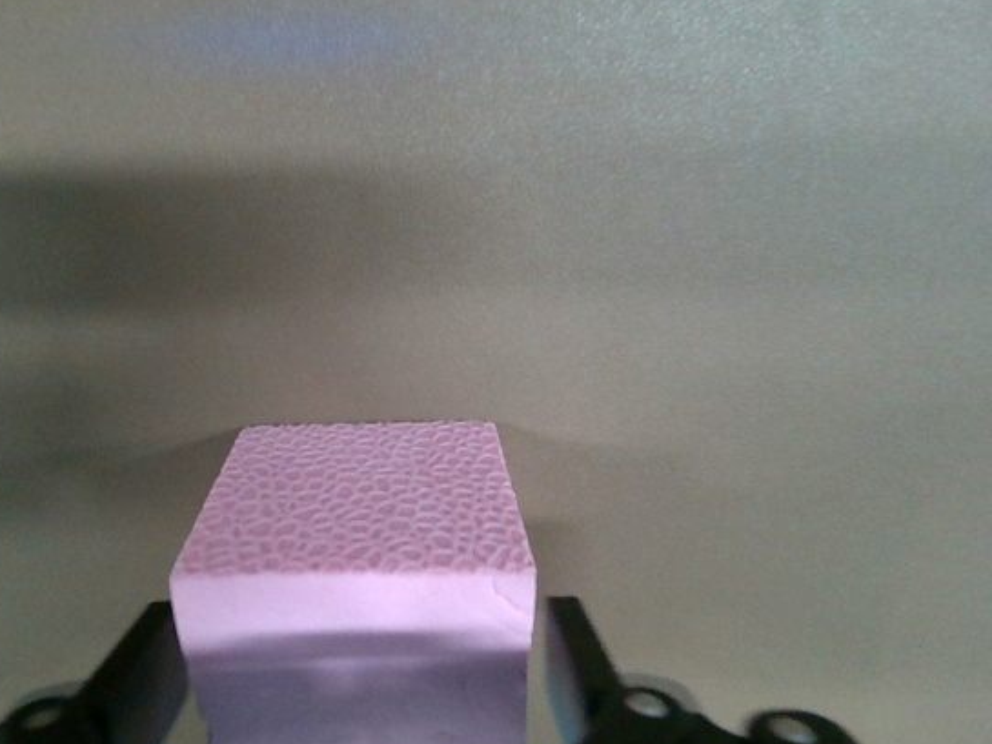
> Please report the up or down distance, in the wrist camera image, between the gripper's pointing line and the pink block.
up by 31 mm
